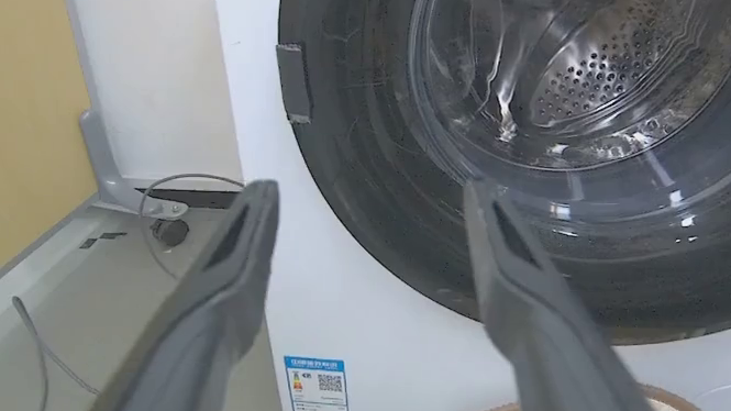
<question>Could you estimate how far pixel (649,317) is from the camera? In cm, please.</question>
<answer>45.2 cm</answer>
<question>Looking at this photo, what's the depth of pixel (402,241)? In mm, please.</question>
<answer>468 mm</answer>
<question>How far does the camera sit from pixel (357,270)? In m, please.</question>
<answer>0.534 m</answer>
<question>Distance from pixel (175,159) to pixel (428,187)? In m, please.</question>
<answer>0.839 m</answer>
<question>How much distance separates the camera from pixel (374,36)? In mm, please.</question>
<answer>400 mm</answer>
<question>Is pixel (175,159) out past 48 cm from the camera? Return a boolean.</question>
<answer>true</answer>
